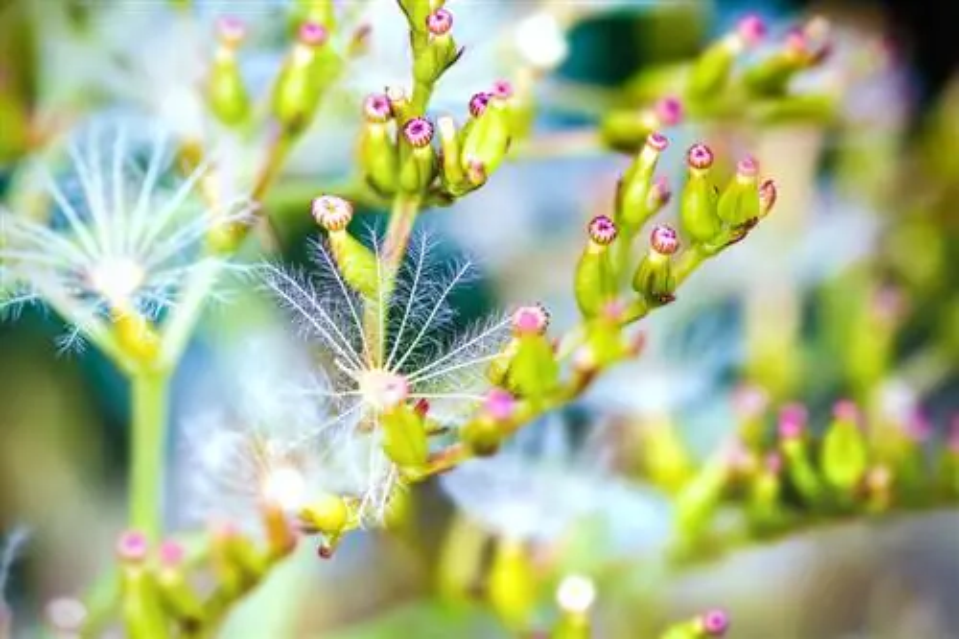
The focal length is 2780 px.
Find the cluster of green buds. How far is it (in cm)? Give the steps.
Position in the image: (729, 83)
Edges: (603, 121), (827, 54)
Size in pixels = sqrt((827 - 603)^2 + (121 - 54)^2) = 234 px
Real size: about 1.1 cm
Distance from the camera = focal length * real size / size in pixels = 2780 * 1.1 / 234 = 13.1 cm
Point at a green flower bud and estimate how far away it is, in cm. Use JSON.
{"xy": [302, 79], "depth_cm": 11.8}
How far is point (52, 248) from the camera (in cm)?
11.6
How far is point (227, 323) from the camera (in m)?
0.135
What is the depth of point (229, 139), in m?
0.123
